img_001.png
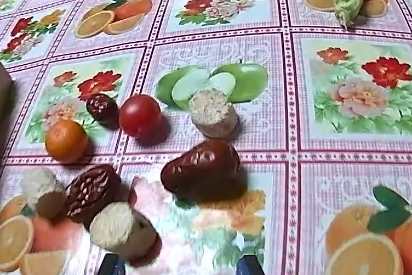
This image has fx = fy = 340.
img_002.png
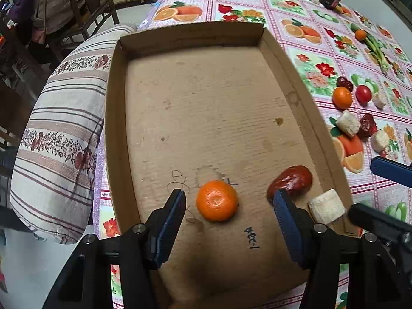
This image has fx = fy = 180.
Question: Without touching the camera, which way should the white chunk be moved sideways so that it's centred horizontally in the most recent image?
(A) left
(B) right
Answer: A

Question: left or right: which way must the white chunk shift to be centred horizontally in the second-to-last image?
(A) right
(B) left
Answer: A

